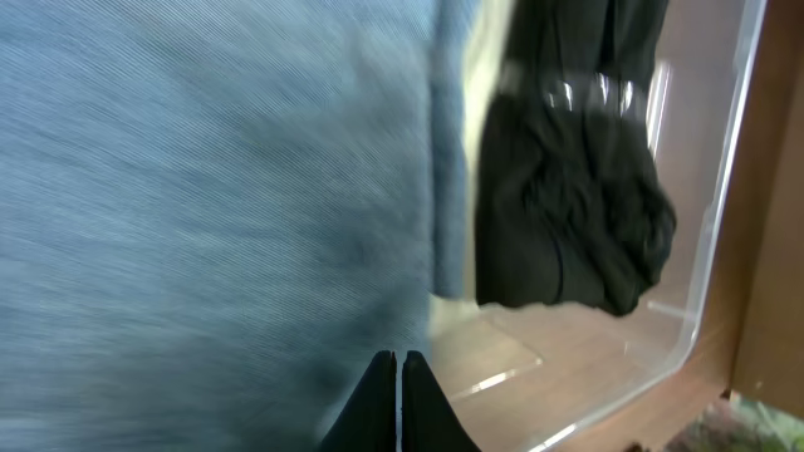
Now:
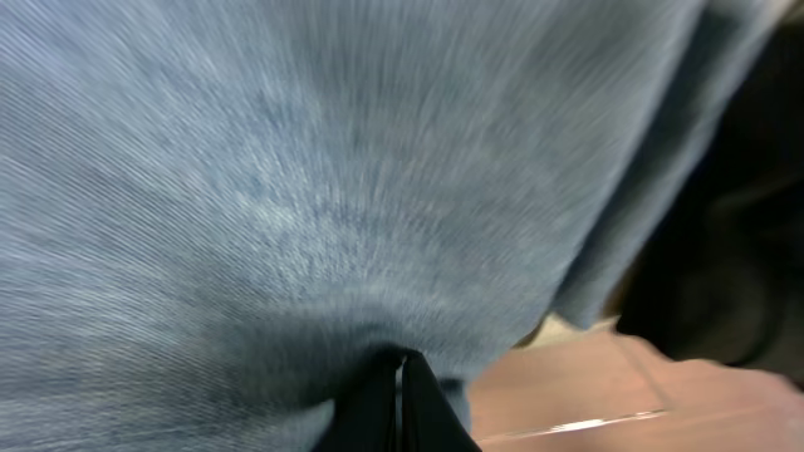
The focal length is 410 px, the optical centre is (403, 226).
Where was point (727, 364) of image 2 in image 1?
[550, 304]
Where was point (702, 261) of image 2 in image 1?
[505, 235]
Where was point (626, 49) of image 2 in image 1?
[391, 117]
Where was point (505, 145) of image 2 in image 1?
[342, 178]
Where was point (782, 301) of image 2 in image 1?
[557, 247]
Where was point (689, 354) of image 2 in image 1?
[523, 302]
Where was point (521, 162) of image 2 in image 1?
[355, 187]
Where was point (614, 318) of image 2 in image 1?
[474, 297]
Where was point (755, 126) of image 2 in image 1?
[499, 147]
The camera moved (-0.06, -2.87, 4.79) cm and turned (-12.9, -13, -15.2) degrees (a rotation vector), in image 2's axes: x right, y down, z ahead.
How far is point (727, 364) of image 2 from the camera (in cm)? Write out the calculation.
Same point in image 1: (550, 304)
Lens distortion: small
Without the rotation = (550, 304) rotated by (12.9, 13, 15.2) degrees = (643, 266)
Disparity in y = 266 - 364 = -98 px
Pixels from centre = 266 - 226 = 40 px
Depth = (focal length * move down - pixels from centre * move ahead) / disparity = (410 * (-2.87) - 40 * 4.79) / (-98) = (-1176.7 - 191.6) / (-98) = -1368.3 / (-98) = 14.0 cm
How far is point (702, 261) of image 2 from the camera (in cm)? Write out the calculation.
Same point in image 1: (505, 235)
Lens distortion: small
Without the rotation = (505, 235) rotated by (12.9, 13, 15.2) degrees = (619, 182)
Disparity in x = 619 - 702 = -83 px
Pixels from centre = 619 - 403 = 216 px
Depth = (focal length * move right - pixels from centre * move ahead) / disparity = (410 * (-0.06) - 216 * 4.79) / (-83) = (-24.6 - 1034.64) / (-83) = -1059.24 / (-83) = 12.8 cm
